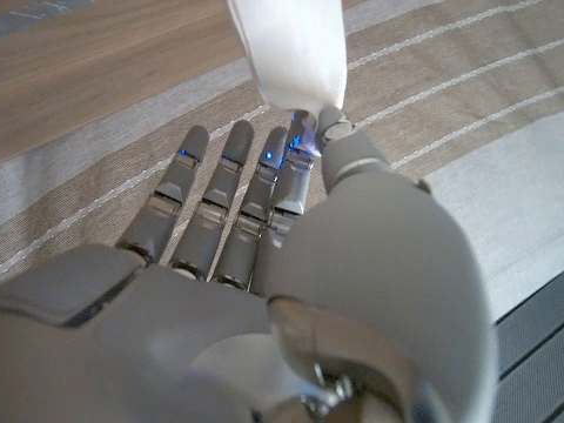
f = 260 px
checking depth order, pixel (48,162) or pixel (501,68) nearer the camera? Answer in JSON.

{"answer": "pixel (48,162)"}

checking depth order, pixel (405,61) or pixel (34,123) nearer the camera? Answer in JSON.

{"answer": "pixel (34,123)"}

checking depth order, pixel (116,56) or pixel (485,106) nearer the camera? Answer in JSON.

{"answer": "pixel (116,56)"}

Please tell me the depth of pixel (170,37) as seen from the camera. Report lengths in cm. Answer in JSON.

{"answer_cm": 32.8}

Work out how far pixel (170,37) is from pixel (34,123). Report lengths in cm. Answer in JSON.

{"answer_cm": 23.7}

